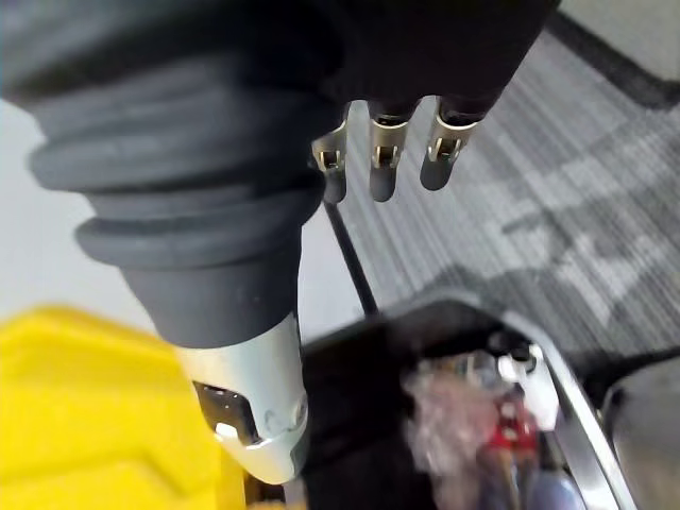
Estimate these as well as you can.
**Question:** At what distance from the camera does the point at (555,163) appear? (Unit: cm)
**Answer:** Its depth is about 55.0 cm.

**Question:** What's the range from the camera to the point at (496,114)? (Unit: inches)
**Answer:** About 24.8 in.

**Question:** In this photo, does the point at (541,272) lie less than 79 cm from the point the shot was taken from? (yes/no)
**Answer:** Yes

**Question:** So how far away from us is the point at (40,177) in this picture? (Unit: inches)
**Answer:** It's roughly 1.8 in from the lens.

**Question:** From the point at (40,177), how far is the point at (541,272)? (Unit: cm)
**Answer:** I'd say 62.9 cm.

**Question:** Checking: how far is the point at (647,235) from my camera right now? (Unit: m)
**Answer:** Estimated at 0.458 m.

